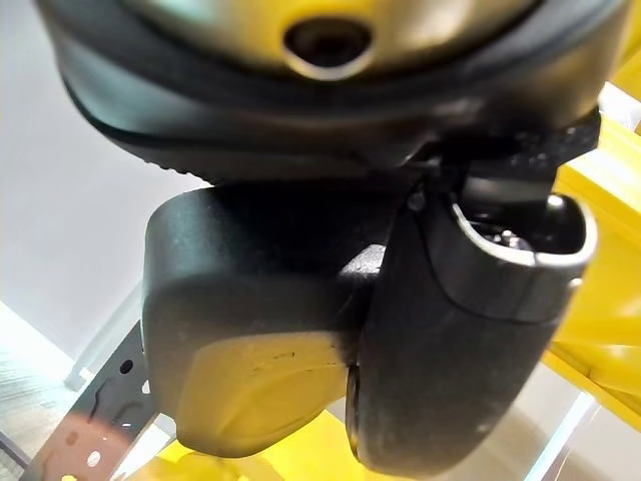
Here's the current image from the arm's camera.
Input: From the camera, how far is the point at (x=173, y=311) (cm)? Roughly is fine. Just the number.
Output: 8
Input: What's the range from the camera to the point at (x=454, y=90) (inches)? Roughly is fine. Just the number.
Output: 2
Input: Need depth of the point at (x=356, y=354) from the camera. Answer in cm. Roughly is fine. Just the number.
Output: 9
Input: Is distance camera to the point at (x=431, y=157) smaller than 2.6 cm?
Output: nope
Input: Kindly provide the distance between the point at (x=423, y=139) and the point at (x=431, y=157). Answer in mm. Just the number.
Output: 6
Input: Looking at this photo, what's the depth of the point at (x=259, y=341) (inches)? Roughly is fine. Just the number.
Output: 3
